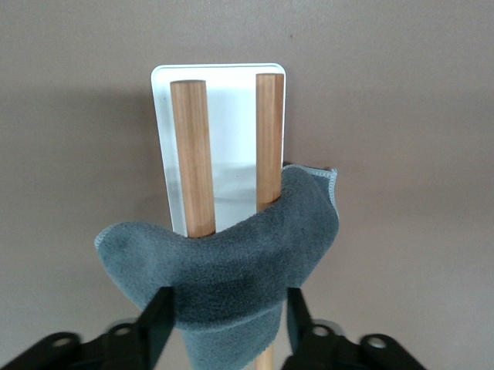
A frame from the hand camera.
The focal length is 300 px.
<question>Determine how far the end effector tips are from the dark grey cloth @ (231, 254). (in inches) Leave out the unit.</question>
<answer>1.3</answer>
